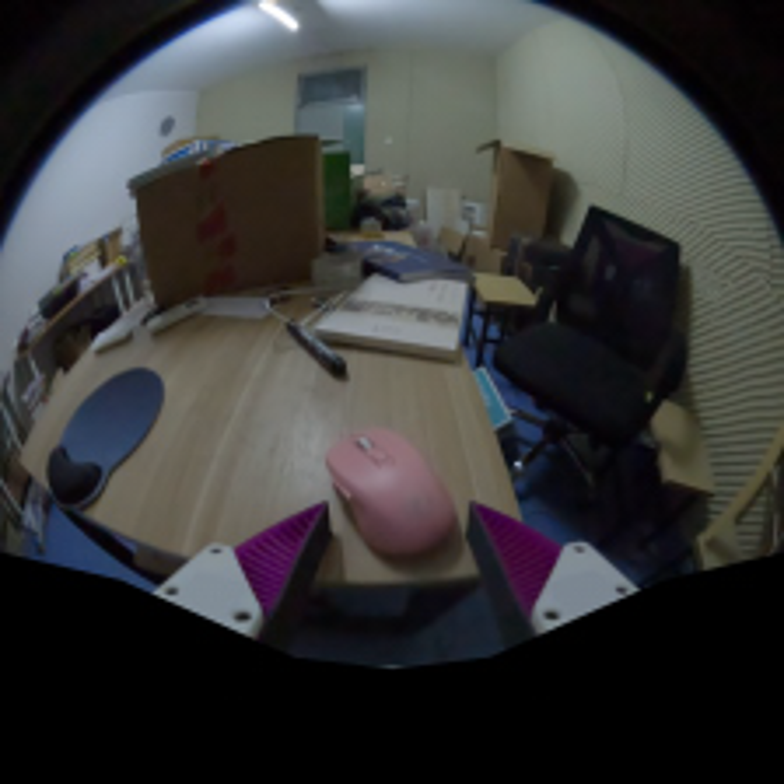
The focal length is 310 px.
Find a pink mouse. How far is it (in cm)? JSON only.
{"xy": [393, 491], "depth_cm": 17.8}
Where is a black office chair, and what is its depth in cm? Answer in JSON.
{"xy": [596, 344], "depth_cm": 93.9}
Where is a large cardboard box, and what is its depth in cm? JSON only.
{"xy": [229, 211], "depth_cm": 45.0}
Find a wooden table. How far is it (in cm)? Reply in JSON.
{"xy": [246, 421], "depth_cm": 27.1}
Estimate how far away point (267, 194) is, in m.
0.449
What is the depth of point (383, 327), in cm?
37.6
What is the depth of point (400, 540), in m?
0.167
